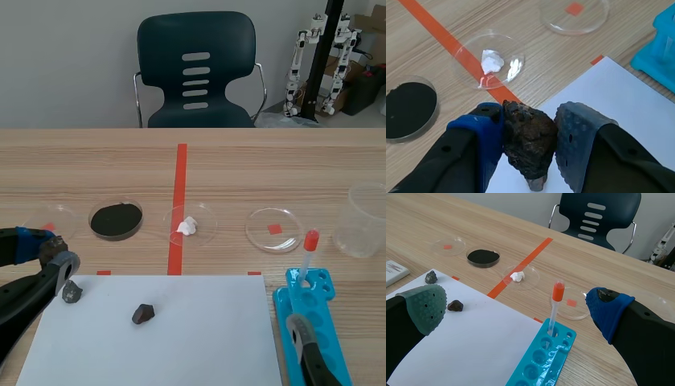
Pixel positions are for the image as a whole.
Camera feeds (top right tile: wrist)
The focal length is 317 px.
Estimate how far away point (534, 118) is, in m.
0.147
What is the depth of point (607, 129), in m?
0.114
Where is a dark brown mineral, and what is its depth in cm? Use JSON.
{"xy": [527, 140], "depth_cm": 14.4}
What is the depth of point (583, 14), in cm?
41.6
